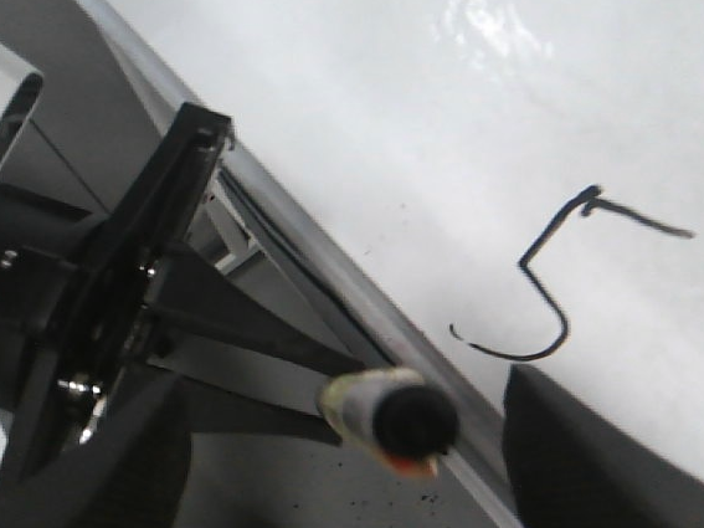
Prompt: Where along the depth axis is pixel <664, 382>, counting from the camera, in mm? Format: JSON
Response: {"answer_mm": 219}

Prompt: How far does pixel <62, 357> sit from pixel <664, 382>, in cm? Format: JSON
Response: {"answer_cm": 19.6}

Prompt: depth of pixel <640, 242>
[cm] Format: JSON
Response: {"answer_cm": 21.7}

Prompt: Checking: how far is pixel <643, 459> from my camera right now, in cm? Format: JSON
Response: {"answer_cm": 8.1}

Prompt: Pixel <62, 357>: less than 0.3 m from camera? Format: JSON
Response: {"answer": true}

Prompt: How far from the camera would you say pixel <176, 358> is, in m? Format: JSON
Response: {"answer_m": 1.311}

